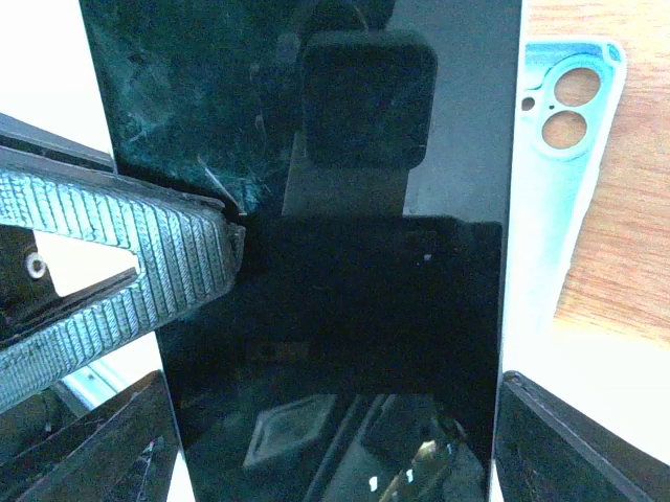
1. Could you figure out which of the spot at pixel (x=584, y=200) and the spot at pixel (x=186, y=320) is farther away?
A) the spot at pixel (x=186, y=320)
B) the spot at pixel (x=584, y=200)
B
2. So how far away from us is the spot at pixel (x=242, y=319) in this picture?
A) 3.3cm
B) 8.2cm
C) 2.1cm
D) 5.2cm
B
3. Tell me how far into the scene the spot at pixel (x=155, y=449) sits, measured from the camera.
A) 26.6cm
B) 8.5cm
C) 15.1cm
D) 4.8cm
B
4. Depth estimate for the spot at pixel (x=161, y=375), please.
A) 19.1cm
B) 9.0cm
C) 4.2cm
B
5. Tell me if the spot at pixel (x=126, y=177) is beyond 6cm from the camera.
A) Yes
B) No
A
